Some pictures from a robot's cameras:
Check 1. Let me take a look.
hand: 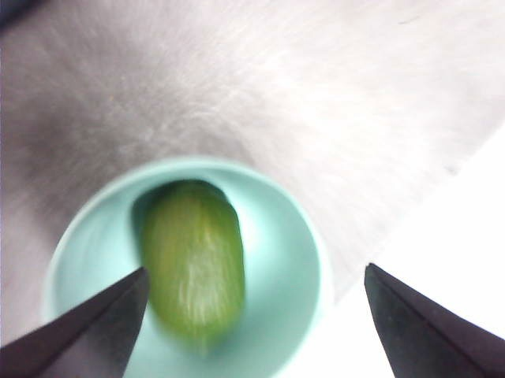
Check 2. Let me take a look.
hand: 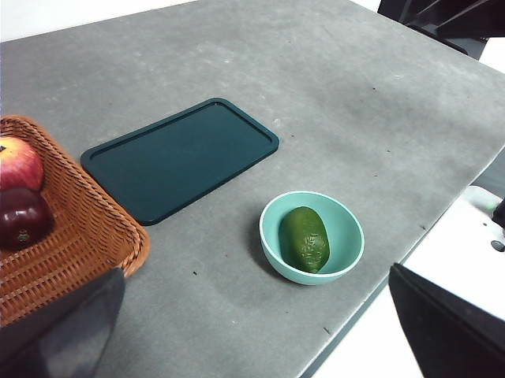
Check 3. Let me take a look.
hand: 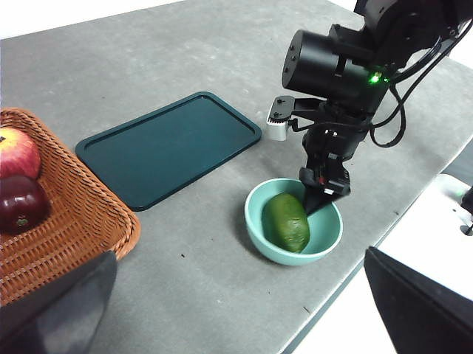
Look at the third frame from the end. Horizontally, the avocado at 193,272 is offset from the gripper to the left.
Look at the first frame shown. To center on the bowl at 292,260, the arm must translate right.
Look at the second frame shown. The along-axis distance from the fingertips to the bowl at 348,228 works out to 28.7 cm.
